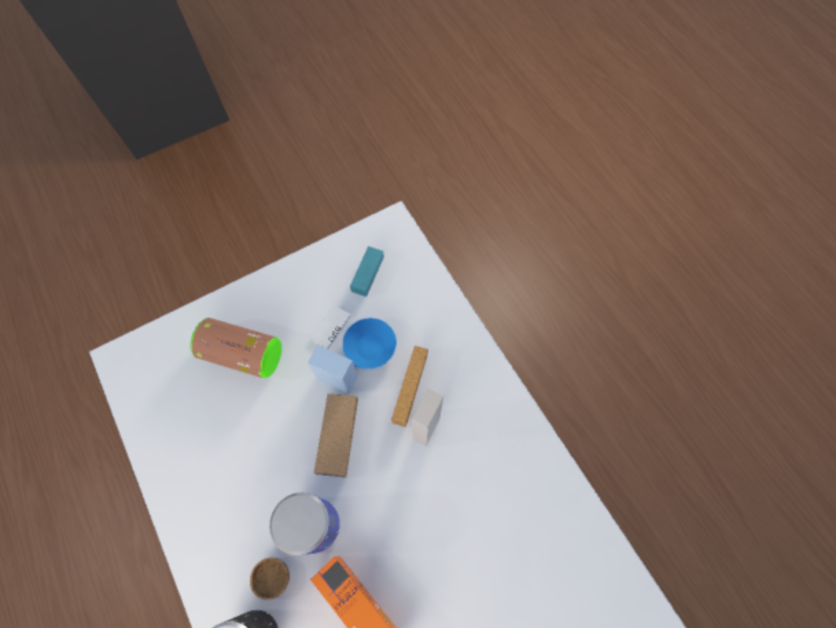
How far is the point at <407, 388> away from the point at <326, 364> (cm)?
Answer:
12.7 cm
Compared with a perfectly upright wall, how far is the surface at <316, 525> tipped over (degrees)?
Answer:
89°
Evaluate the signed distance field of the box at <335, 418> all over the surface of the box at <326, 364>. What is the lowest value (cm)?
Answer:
0.8 cm
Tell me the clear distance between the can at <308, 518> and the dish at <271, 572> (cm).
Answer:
2.4 cm
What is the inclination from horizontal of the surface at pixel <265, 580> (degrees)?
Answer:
0°
